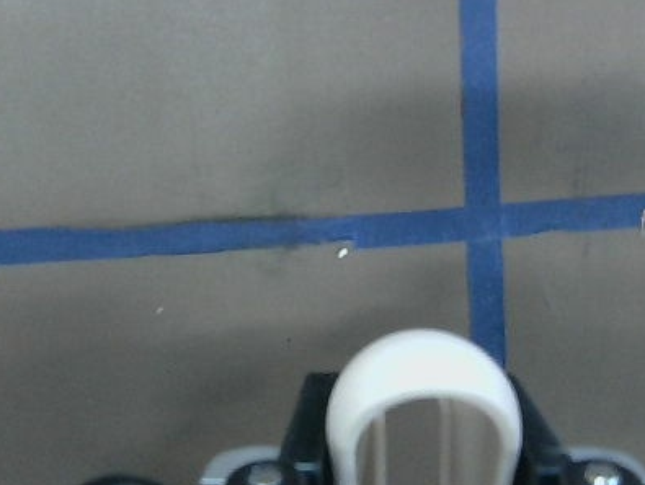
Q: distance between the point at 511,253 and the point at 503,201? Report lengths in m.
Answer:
0.015 m.
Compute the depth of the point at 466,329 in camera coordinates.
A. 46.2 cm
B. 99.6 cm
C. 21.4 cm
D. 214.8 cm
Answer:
C.
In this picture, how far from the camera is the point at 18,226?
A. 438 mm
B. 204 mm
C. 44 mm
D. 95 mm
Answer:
B.
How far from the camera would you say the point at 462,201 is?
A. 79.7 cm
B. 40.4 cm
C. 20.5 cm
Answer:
C.
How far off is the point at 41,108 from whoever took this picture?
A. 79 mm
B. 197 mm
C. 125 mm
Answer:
B.
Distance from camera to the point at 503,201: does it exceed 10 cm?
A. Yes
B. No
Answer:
A.
